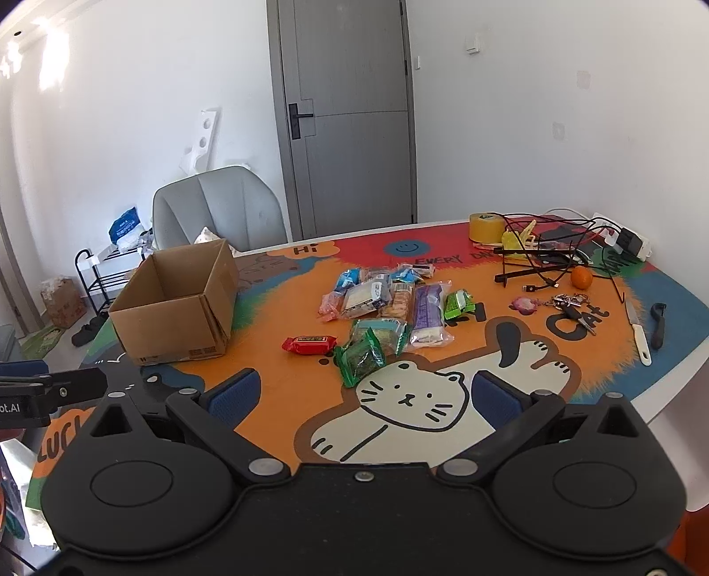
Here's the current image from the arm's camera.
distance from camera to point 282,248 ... 716 mm
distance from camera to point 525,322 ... 426 mm
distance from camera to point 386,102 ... 1828 mm
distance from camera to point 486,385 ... 114 mm
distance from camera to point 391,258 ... 633 mm
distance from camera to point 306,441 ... 295 mm
